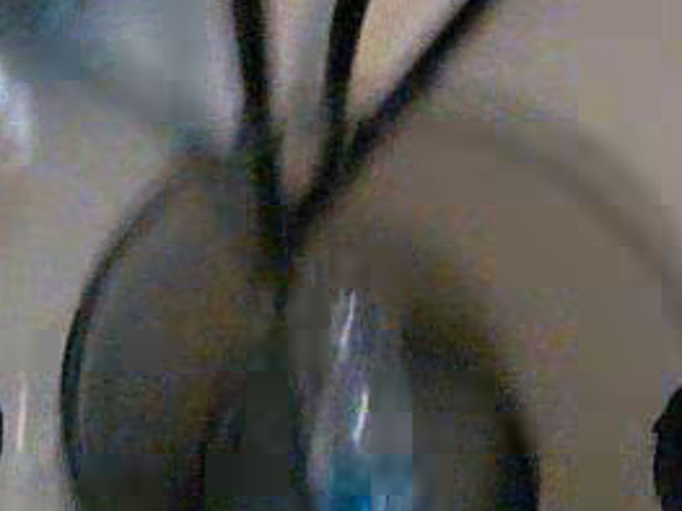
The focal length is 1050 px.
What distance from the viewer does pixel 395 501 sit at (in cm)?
59.0

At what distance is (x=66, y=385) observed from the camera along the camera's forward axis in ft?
1.240

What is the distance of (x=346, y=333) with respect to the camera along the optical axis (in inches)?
23.46

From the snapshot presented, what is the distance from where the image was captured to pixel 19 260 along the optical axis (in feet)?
2.242

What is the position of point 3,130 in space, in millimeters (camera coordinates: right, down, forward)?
(-238, -87, 725)

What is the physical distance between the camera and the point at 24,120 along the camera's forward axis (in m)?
0.724

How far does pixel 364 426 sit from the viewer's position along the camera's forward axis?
0.594 metres

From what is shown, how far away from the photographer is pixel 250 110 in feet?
1.437

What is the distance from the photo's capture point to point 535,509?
0.583 metres

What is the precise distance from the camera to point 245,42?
1.372 feet
